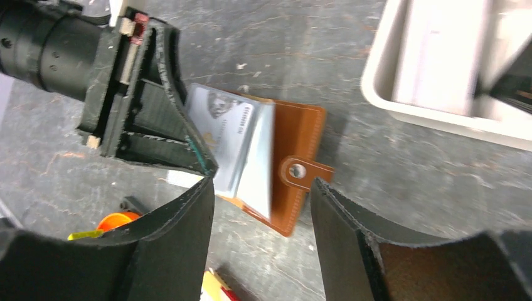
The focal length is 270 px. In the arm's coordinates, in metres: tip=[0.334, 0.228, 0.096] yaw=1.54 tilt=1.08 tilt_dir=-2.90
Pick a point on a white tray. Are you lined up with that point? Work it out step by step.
White tray: pixel (509, 133)
Going straight down, the gripper lands at: (297, 183)
Offset right in the image: about 0.116 m
Offset up in the image: about 0.023 m
Image right, in the arm's axes = (cos(yaw), sin(yaw)) = (cos(1.54), sin(1.54)) = (0.031, 1.000)
Image up, in the arm's axes = (-sin(yaw), cos(yaw)) = (-1.000, 0.031)
Move = offset right * image right + offset up * image up = 0.116 * (0.031, 1.000) + 0.023 * (-1.000, 0.031) = (-0.019, 0.117) m
Goal = tip + move = (0.334, 0.228) + (-0.019, 0.117) = (0.315, 0.345) m
Distance to move = sqrt((-0.019)^2 + 0.117^2) = 0.119 m
Lined up (within 0.02 m)? 0.119 >= 0.02, so no
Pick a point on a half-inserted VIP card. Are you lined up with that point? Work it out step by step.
Half-inserted VIP card: pixel (220, 111)
Going straight down, the gripper lands at: (297, 183)
Offset right in the image: about -0.072 m
Offset up in the image: about 0.065 m
Image right, in the arm's axes = (cos(yaw), sin(yaw)) = (cos(1.54), sin(1.54)) = (0.031, 1.000)
Image up, in the arm's axes = (-sin(yaw), cos(yaw)) = (-1.000, 0.031)
Move = offset right * image right + offset up * image up = -0.072 * (0.031, 1.000) + 0.065 * (-1.000, 0.031) = (-0.067, -0.070) m
Goal = tip + move = (0.334, 0.228) + (-0.067, -0.070) = (0.267, 0.158) m
Distance to move = sqrt((-0.067)^2 + (-0.070)^2) = 0.097 m
Lined up (within 0.02 m)? 0.097 >= 0.02, so no
